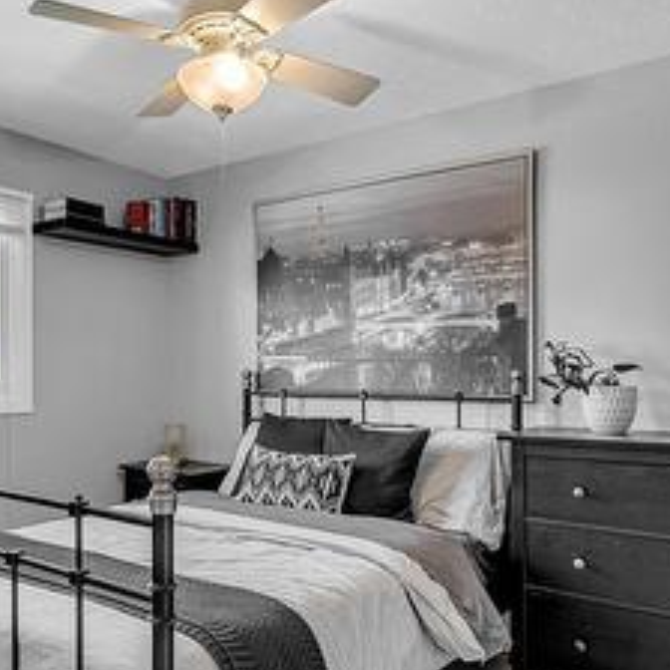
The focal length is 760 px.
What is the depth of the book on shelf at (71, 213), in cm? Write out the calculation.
Edge pixels: (37, 209), (105, 214)
True span ≈ 35.2 cm
Apparent span = √((105 - 37)² + (214 - 209)²) = 68 px
Depth = focal length × true span / apparent span = 760 × 35.2 / 68 = 393.4 cm
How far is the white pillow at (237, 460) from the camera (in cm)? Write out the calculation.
Edge pixels: (255, 421), (223, 496)
True span ≈ 40.6 cm
Apparent span = √((255 - 223)² + (496 - 421)²) = 82 px
Depth = focal length × true span / apparent span = 760 × 40.6 / 82 = 376.3 cm
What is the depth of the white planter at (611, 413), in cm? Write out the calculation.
Edge pixels: (584, 409), (637, 409)
True span ≈ 19.7 cm
Apparent span = 637 - 584 = 53 px
Depth = focal length × true span / apparent span = 760 × 19.7 / 53 = 282.5 cm
